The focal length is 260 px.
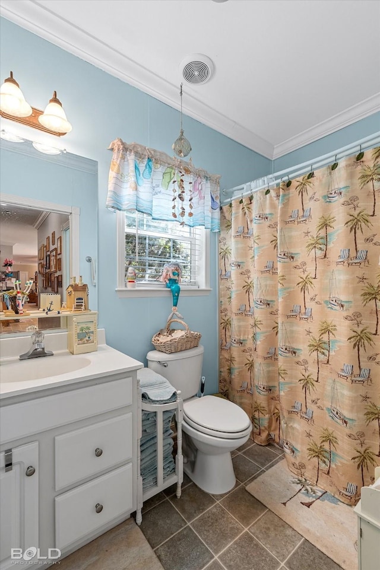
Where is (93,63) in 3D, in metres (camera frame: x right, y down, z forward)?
(-0.59, -1.35, 1.57)

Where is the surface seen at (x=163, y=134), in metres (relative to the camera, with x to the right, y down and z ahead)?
(-0.19, -1.10, 1.89)

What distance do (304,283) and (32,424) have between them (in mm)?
1595

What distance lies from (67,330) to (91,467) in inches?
27.0

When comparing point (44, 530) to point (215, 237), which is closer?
point (44, 530)

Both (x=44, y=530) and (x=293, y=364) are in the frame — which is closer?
(x=44, y=530)

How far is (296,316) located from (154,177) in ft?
4.45

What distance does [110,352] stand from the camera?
1.42 meters

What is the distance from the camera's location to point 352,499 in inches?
55.6

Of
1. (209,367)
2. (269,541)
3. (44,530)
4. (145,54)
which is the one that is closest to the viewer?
(44,530)

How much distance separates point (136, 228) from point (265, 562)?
6.26 ft

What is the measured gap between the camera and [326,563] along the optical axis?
112cm

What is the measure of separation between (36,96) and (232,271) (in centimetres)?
166

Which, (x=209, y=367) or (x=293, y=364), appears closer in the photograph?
(x=293, y=364)

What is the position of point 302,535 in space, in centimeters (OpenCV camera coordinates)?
(54, 120, 124)

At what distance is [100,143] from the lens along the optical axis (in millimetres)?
1608

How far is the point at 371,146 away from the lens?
4.52 ft

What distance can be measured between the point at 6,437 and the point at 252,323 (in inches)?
63.5

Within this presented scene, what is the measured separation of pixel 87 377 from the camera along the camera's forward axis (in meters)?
1.06

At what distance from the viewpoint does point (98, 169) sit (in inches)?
63.1

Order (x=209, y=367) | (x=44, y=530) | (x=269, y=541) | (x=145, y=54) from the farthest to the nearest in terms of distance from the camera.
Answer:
1. (x=209, y=367)
2. (x=145, y=54)
3. (x=269, y=541)
4. (x=44, y=530)

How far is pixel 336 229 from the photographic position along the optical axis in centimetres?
150

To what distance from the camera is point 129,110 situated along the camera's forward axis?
1.73 m
